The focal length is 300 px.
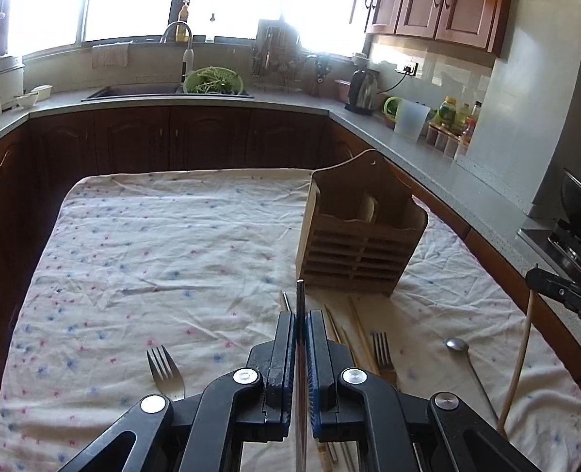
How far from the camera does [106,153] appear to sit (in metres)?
1.126

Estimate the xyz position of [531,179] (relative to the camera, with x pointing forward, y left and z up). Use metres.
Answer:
(0.701, -0.752, 0.183)

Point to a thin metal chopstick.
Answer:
(299, 409)

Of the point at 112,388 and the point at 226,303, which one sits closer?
the point at 112,388

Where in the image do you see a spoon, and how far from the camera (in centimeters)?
(457,346), 34.6 centimeters

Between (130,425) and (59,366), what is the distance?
287mm

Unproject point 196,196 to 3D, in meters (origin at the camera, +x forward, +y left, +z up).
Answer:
(0.552, 0.180, 0.076)

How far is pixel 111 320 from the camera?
0.296 m

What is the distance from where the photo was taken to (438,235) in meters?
0.593

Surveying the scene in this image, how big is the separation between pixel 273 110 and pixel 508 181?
997 mm

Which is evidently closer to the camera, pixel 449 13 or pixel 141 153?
pixel 449 13

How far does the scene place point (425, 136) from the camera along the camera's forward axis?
1.208m

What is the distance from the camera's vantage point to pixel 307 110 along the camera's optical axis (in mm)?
1293

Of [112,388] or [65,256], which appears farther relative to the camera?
[65,256]

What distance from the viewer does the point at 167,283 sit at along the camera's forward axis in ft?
1.193

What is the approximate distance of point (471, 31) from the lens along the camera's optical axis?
2.500 ft

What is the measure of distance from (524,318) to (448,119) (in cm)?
110.6

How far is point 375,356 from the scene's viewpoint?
0.325 m

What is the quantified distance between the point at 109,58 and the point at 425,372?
6.372 ft
